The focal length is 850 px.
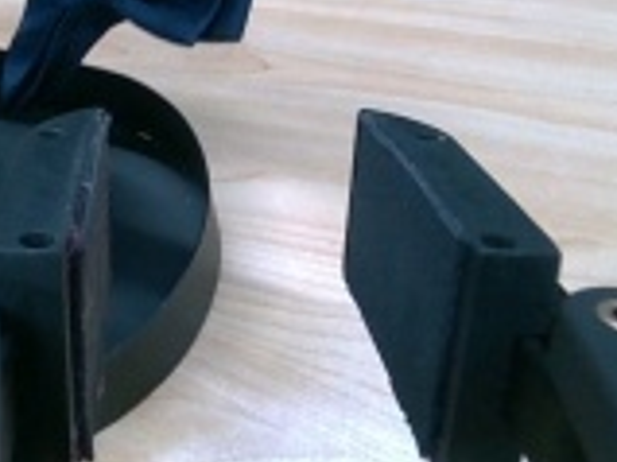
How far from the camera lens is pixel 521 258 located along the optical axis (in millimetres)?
77

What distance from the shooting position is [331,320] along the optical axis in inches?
10.71

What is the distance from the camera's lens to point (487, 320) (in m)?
0.079

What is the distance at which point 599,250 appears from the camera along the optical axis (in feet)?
0.941

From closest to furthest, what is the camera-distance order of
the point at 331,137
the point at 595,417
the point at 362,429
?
the point at 595,417 → the point at 362,429 → the point at 331,137

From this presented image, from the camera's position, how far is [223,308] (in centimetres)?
27.6

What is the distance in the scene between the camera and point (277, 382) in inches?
10.17

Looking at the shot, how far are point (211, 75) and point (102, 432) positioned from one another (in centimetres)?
16.6

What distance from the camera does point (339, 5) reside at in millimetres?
382

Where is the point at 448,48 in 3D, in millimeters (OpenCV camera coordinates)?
(56, -76, 357)

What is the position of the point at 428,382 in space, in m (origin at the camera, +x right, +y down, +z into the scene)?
(0.011, 0.014, 0.086)

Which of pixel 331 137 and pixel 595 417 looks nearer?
pixel 595 417

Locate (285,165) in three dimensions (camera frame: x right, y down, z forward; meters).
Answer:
(-0.009, -0.025, 0.318)

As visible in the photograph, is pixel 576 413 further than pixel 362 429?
No

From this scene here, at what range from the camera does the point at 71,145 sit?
9.1cm

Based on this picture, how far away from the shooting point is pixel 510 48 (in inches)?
13.97

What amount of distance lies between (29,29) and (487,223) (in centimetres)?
21.3

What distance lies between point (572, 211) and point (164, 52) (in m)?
0.181

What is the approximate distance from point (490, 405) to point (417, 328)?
10mm

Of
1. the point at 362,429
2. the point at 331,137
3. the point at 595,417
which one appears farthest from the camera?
the point at 331,137

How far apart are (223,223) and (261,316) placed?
0.043 metres

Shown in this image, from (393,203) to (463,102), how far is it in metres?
0.250
